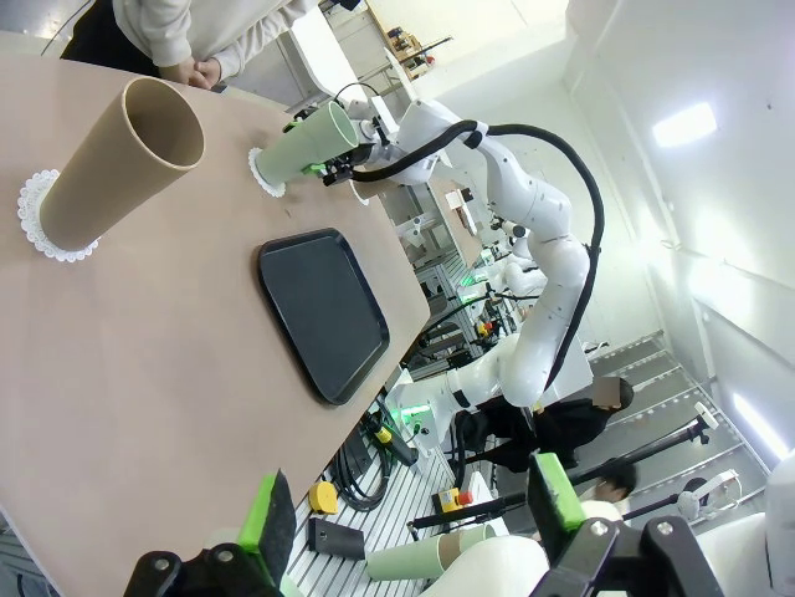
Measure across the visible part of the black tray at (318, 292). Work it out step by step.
Physical size ≈ 26.3 cm
Opposite edges: (291, 237), (361, 382)
Apparent size = √((361 − 291)² + (382 − 237)²) = 161 px
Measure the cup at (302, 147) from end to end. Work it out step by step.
Physical size ≈ 17.4 cm
Opposite edges: (259, 174), (349, 120)
Apparent size = √((349 − 259)² + (174 − 120)²) = 105 px
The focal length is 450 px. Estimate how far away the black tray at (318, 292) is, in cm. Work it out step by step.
Depth = focal length × physical size / apparent size = 450 × 26.3 / 161 = 73.5 cm
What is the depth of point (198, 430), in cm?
40.4
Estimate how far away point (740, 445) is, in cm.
291.9
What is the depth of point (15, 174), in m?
0.286
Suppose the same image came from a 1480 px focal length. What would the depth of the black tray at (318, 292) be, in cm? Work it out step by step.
Depth = focal length × physical size / apparent size = 1480 × 26.3 / 161 = 241.8 cm
